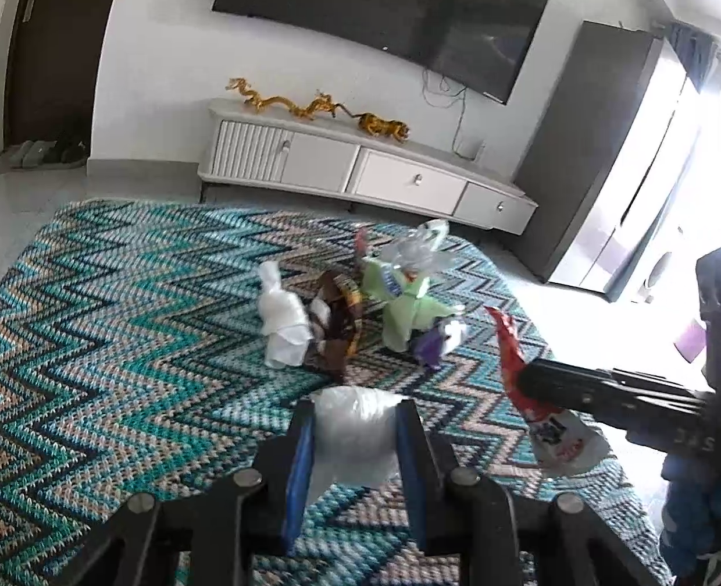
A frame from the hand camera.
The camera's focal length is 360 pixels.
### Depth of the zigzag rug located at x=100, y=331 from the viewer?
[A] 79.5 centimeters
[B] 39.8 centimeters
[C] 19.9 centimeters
C

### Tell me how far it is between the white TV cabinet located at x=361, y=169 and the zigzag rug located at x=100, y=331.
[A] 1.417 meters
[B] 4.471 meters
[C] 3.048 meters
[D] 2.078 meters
A

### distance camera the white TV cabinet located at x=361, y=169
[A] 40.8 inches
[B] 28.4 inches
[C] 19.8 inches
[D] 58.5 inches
D

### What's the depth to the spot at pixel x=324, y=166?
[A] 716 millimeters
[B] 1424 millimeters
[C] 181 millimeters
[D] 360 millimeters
B

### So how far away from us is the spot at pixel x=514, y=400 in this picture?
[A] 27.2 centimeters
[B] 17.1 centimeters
B

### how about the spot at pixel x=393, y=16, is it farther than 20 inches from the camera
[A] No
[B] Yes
B

